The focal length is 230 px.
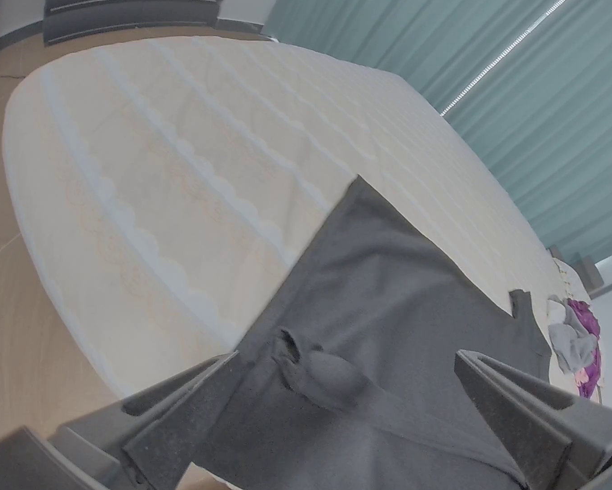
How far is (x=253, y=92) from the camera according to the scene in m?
0.294

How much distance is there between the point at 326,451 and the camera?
0.407 ft

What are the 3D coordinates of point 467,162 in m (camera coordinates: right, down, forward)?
(0.627, -0.333, 0.747)

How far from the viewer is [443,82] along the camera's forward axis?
1.114 metres

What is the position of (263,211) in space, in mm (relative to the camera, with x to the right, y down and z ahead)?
(-37, -29, 204)

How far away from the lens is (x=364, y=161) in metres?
0.326

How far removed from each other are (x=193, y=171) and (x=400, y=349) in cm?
24.0

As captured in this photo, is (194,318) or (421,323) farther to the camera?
(421,323)

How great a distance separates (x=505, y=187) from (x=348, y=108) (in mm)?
1467

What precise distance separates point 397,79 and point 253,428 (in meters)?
1.363

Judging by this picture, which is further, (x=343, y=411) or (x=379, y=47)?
(x=379, y=47)

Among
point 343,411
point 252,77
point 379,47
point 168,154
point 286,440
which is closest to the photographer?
point 286,440

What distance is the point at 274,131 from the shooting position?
26.8 centimetres

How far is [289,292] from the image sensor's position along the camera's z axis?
0.178 m

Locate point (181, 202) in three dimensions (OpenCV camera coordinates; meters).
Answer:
(-0.098, -0.033, 0.174)

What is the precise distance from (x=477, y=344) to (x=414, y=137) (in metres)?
0.499

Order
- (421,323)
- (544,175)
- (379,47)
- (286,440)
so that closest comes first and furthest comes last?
1. (286,440)
2. (421,323)
3. (544,175)
4. (379,47)

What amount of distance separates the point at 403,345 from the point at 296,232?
0.469 ft

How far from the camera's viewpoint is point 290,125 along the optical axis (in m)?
0.290

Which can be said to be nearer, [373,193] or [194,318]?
[194,318]

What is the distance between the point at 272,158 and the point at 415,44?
1.627 m

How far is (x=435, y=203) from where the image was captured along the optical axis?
37.3 centimetres

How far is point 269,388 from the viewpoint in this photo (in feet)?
0.446
